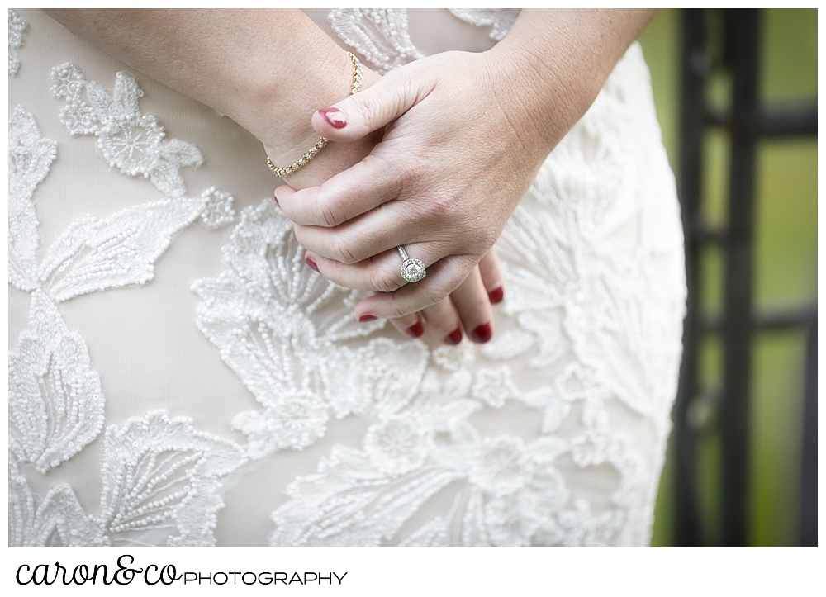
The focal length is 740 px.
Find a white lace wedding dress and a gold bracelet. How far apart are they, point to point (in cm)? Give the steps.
White lace wedding dress: at (281, 351), depth: about 35.2 cm
Gold bracelet: at (323, 139), depth: about 32.1 cm
Offset in the image plane: about 9.7 cm
Depth offset = 35.2 - 32.1 = 3.1 cm
Distance = sqrt(offset in the image plane^2 + depth offset^2) = sqrt(9.7^2 + 3.1^2) = 10.2 cm
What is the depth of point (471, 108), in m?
0.323
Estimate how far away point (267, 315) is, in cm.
34.9
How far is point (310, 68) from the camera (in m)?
0.316
